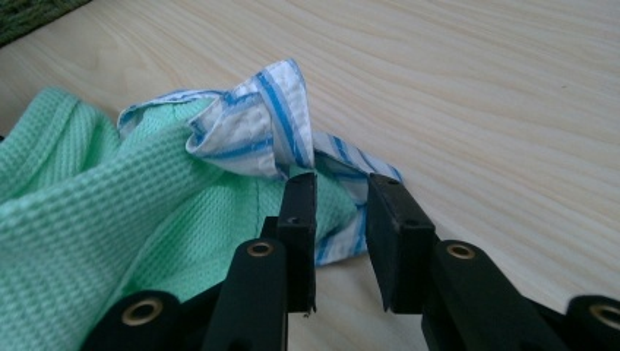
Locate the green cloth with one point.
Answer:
(110, 220)

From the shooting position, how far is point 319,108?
0.176 metres

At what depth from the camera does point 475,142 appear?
0.154 meters

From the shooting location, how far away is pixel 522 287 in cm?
12.0

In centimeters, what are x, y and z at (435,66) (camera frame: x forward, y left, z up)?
(18.3, -7.3, 6.3)

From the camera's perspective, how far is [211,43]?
21.8 cm

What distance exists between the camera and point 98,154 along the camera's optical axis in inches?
6.20

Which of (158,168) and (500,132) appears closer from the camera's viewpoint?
(158,168)

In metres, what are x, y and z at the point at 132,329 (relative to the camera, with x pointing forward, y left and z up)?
(0.052, 0.029, -0.026)

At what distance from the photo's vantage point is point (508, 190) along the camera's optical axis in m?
0.140

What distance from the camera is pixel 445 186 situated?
0.144 meters

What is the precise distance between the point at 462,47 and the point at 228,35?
15.2cm

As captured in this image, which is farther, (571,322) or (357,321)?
(357,321)

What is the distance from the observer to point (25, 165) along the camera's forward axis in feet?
0.432

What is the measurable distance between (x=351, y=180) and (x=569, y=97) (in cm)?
12.8

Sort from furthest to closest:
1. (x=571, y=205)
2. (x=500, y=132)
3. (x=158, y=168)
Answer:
(x=500, y=132), (x=571, y=205), (x=158, y=168)

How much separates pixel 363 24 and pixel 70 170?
0.186 meters

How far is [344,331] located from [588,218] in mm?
110
